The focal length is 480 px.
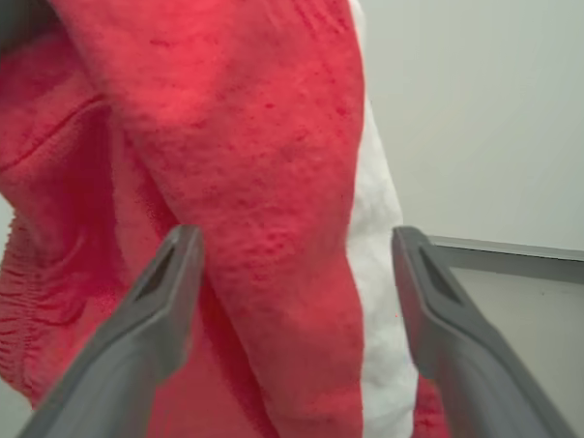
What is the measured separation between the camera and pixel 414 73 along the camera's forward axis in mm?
757

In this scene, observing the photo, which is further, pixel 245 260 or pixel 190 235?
pixel 245 260

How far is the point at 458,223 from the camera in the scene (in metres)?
0.86

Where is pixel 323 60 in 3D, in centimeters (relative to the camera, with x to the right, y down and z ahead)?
(0.9, -4.6, 13.6)

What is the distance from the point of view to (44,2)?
0.12 m

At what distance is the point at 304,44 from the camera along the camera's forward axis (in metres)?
0.13

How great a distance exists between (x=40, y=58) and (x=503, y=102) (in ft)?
2.40

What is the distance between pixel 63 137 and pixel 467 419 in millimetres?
113

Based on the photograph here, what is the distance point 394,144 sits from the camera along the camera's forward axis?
0.83 meters

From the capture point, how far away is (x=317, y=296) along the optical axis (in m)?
0.14

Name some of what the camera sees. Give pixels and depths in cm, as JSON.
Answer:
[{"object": "garment", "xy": [203, 96], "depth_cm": 12.0}]

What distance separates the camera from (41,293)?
138 mm

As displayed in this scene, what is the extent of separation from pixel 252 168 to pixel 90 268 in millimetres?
60

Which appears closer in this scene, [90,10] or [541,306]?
[90,10]

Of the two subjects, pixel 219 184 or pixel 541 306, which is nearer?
pixel 219 184

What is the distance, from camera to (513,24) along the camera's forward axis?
66.8 centimetres

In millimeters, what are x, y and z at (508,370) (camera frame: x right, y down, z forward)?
(32, 23, 72)

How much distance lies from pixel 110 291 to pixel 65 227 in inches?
0.95
